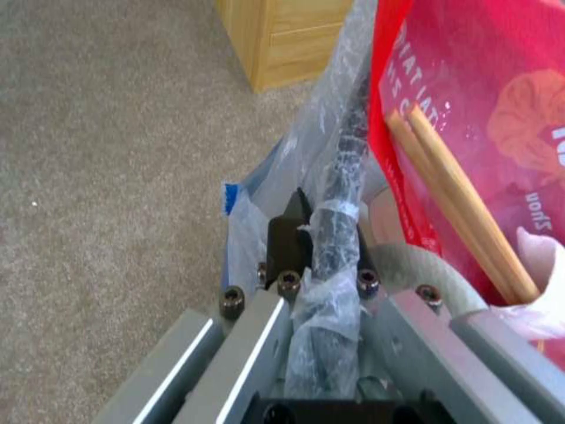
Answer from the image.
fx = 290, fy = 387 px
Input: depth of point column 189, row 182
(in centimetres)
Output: Maybe 43.4 cm.
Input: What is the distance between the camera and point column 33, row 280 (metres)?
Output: That's 0.336 m.
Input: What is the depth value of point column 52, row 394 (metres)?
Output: Depth: 0.299 m.
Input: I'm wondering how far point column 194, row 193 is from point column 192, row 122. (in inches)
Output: roughly 4.2 in
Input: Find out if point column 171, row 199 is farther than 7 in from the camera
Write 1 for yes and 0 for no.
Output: 1
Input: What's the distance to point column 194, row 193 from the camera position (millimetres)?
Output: Around 429 mm.
